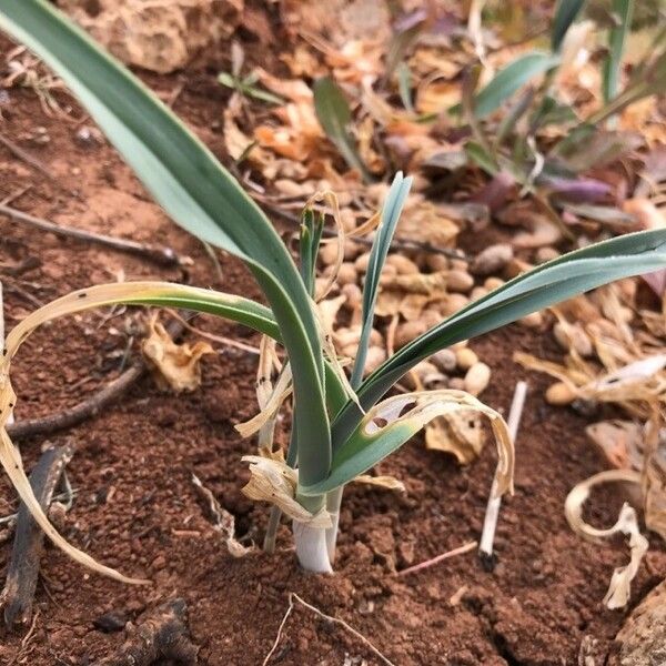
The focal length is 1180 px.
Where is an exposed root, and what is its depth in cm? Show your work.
Location: (440, 558)
Edge pixels: (399, 575), (477, 542)
Span in pixels = sqrt((477 - 399)^2 + (575 - 542)^2) = 85 px
Actual span: about 3.5 cm
Distance = focal length * actual span / span in pixels = 1180 * 3.5 / 85 = 48.6 cm
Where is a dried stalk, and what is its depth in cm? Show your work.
Location: (494, 495)
Edge pixels: (483, 559), (523, 382)
Span in pixels = sqrt((523 - 483)^2 + (559 - 382)^2) = 181 px
Actual span: about 7.6 cm
Distance = focal length * actual span / span in pixels = 1180 * 7.6 / 181 = 49.5 cm
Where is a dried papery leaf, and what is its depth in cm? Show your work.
Location: (445, 407)
Edge pixels: (382, 401), (513, 447)
Span in pixels = sqrt((513 - 382)^2 + (447 - 401)^2) = 139 px
Actual span: about 4.7 cm
Distance = focal length * actual span / span in pixels = 1180 * 4.7 / 139 = 39.9 cm
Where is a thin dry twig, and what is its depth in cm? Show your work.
Location: (365, 240)
Edge pixels: (256, 200), (463, 258)
Span in pixels = sqrt((463 - 256)^2 + (258 - 200)^2) = 215 px
Actual span: about 11.0 cm
Distance = focal length * actual span / span in pixels = 1180 * 11.0 / 215 = 60.4 cm
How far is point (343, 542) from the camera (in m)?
0.472
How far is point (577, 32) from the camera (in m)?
0.637
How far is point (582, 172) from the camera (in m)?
0.657
